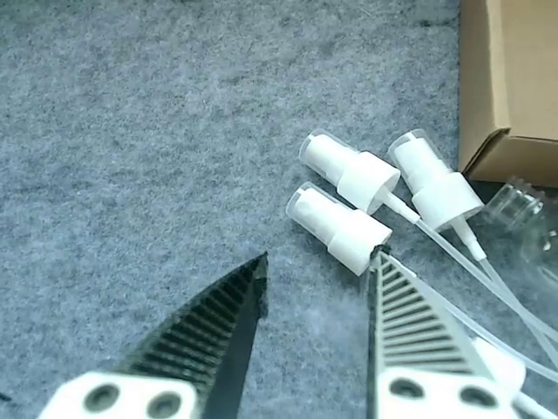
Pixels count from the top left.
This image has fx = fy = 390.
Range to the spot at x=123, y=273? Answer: 18.2 centimeters
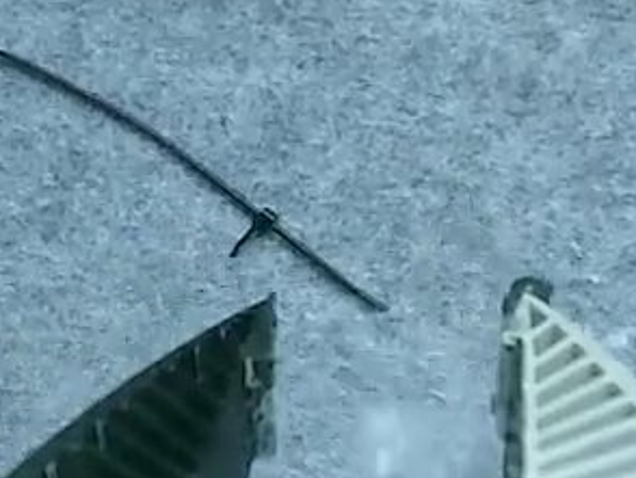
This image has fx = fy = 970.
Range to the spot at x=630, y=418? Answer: 10.5 centimeters
